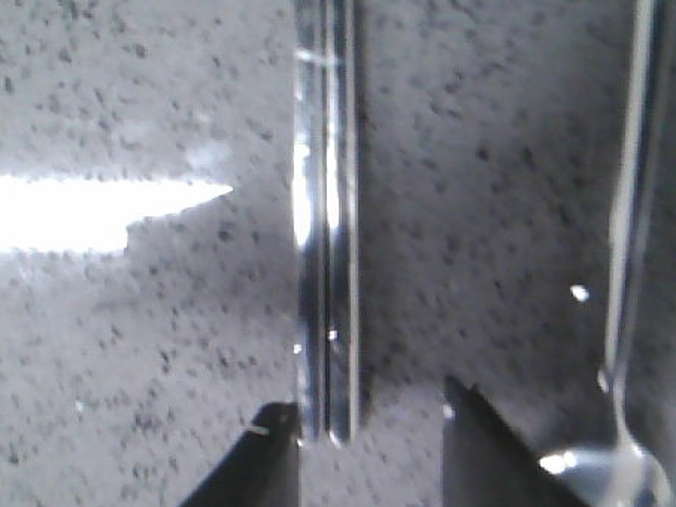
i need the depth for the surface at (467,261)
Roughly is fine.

154 mm

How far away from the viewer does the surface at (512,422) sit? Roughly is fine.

164 mm

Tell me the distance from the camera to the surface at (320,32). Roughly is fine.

142 mm

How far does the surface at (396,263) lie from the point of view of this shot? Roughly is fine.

154 mm

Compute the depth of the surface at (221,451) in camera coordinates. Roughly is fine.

166 mm

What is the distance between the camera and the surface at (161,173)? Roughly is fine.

149 mm

